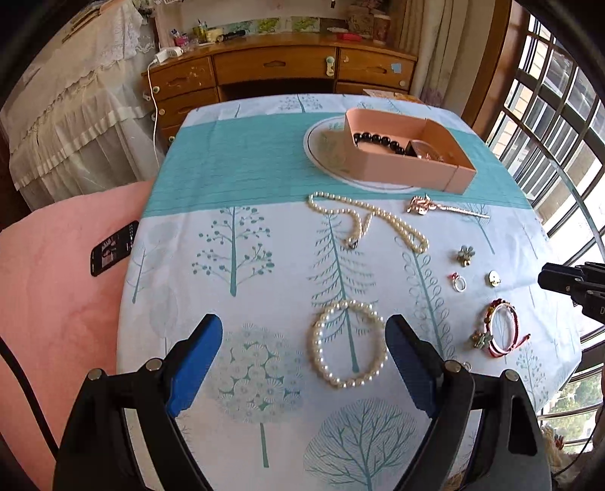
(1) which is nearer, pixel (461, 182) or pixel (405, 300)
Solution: pixel (405, 300)
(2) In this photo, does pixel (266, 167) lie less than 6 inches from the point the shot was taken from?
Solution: no
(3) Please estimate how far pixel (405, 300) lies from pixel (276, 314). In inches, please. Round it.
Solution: around 5 inches
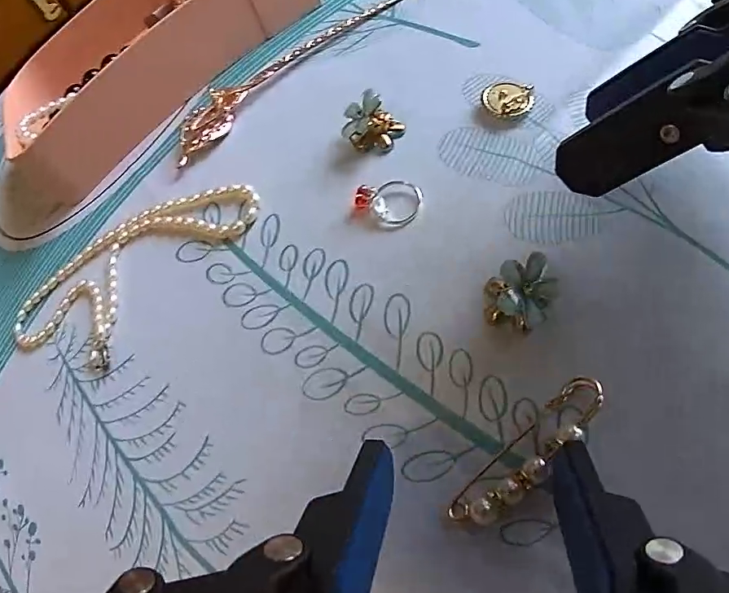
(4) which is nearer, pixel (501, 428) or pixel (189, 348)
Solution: pixel (501, 428)
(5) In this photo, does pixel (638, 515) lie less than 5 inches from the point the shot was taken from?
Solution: yes
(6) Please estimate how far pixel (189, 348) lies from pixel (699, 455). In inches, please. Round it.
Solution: around 7 inches
